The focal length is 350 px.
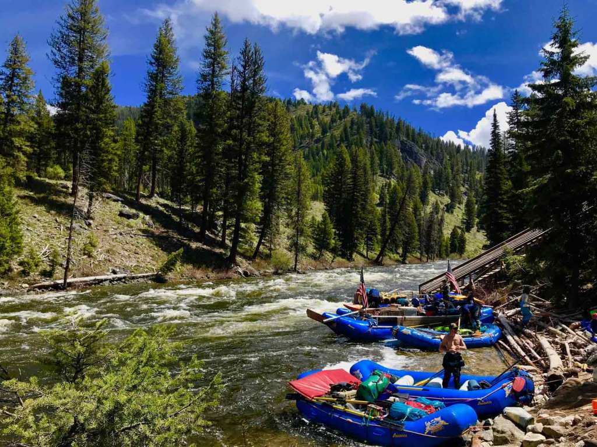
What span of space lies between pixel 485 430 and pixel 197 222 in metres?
33.6

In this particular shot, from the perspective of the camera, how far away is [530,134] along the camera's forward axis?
15320 mm

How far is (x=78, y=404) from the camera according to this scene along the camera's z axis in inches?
156

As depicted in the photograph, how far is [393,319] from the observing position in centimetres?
1638

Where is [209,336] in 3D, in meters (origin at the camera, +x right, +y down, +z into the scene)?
(-3.59, 4.55, 14.23)

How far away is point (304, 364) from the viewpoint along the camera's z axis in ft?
39.0

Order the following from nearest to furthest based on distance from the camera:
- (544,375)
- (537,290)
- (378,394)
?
(378,394) → (544,375) → (537,290)

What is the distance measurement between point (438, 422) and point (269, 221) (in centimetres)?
3090

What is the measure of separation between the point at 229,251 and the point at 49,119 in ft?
104

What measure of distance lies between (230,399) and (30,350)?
7224 millimetres

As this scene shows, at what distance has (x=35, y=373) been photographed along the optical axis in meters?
9.84

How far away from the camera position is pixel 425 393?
8695 mm

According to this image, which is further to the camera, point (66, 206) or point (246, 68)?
point (246, 68)

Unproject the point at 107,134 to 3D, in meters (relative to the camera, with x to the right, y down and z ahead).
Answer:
(-15.27, -7.11, 28.22)

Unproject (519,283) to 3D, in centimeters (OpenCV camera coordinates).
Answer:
(1260, 344, 2009)

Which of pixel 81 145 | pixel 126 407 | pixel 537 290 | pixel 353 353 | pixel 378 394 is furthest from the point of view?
pixel 81 145

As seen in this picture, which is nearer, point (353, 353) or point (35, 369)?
point (35, 369)

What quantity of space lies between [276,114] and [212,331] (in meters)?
29.2

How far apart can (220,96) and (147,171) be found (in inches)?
452

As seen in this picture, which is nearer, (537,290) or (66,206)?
(537,290)

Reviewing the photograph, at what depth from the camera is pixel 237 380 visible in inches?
411

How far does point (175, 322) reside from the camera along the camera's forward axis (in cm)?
1570

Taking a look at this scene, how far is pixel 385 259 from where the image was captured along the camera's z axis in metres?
64.2
